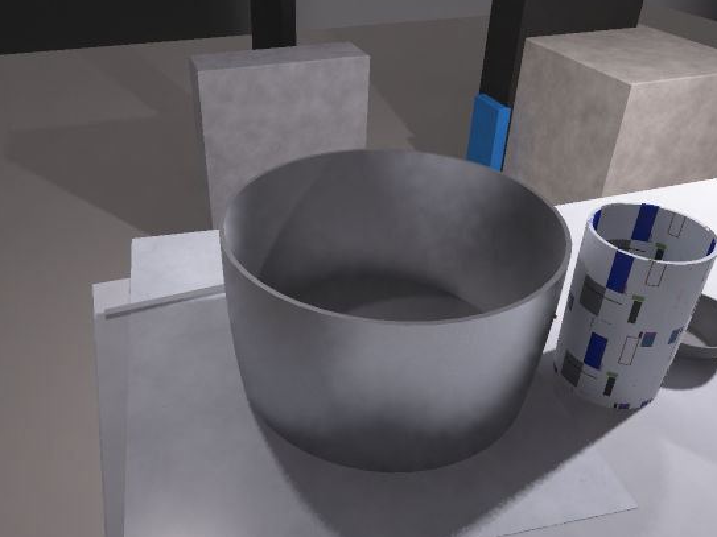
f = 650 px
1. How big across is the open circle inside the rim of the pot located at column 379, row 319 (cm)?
25.1
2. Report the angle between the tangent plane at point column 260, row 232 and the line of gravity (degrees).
2
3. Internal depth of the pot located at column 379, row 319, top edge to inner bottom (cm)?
13.6
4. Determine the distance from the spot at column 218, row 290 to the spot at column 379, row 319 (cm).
29.1
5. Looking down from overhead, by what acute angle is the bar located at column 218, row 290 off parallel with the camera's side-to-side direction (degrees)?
24
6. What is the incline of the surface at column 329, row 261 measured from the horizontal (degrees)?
85
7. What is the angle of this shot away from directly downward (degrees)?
56
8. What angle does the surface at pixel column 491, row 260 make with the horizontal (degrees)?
87
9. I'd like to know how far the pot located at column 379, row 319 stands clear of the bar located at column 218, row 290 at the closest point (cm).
4.1
